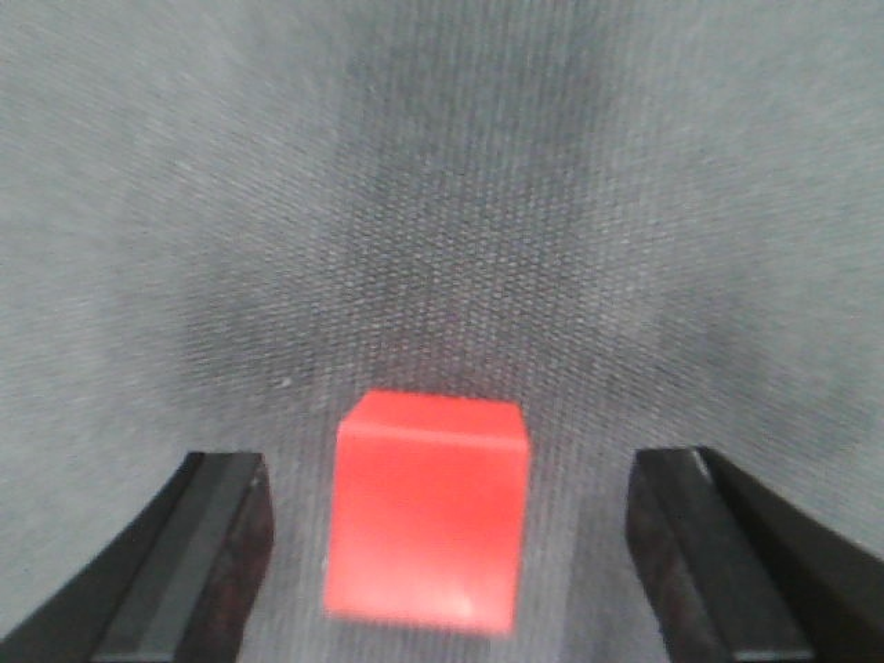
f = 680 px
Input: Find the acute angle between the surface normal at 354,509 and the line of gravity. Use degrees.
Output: 4
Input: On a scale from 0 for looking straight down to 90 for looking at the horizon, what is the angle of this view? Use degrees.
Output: 6
